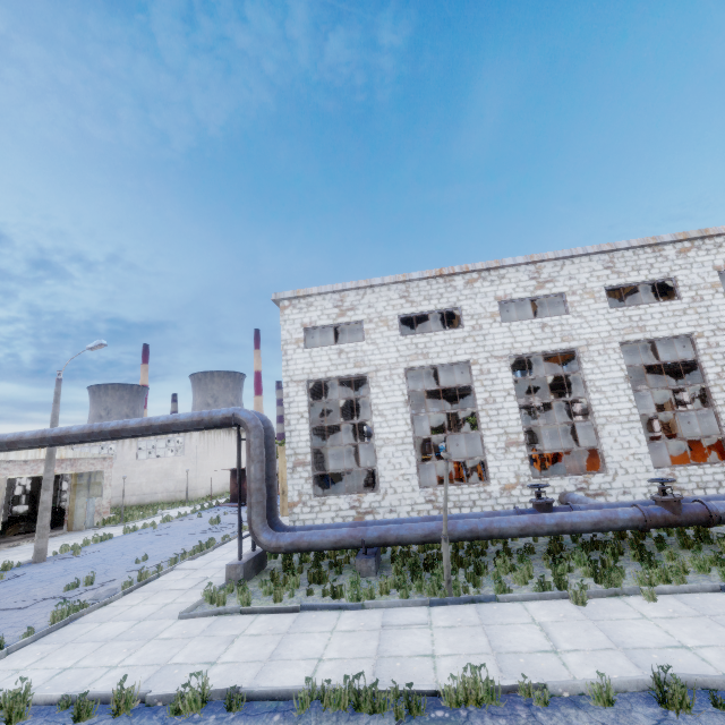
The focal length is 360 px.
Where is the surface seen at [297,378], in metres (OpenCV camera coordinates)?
(-3.00, 0.76, 16.72)

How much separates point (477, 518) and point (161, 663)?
28.5ft

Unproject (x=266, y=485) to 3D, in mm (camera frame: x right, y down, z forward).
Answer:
(-3276, 4206, 12406)

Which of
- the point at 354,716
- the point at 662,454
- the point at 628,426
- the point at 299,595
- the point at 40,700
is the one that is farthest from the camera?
the point at 662,454

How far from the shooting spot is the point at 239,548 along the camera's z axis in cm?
1130

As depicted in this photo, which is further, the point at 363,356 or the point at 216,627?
the point at 363,356

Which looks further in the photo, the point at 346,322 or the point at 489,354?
the point at 346,322

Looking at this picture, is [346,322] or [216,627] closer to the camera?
[216,627]

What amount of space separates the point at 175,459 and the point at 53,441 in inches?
1126

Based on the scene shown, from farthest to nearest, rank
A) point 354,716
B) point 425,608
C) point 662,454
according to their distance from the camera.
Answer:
point 662,454 → point 425,608 → point 354,716

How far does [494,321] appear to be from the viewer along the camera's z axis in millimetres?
16078

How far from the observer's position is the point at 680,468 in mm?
13844

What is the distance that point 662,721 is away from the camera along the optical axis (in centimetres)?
440

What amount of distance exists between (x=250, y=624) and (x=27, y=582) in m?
11.3

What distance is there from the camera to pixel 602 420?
14.6 m

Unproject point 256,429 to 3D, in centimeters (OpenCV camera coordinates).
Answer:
(-347, 221, 1189)

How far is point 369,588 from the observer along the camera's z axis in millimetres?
9555

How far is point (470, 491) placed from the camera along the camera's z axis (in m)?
14.7

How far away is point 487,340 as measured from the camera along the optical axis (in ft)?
52.3

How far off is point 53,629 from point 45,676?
2.59 meters

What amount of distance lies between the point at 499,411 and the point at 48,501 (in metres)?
21.1

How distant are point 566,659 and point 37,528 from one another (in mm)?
21440

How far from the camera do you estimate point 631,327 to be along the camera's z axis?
1523 cm
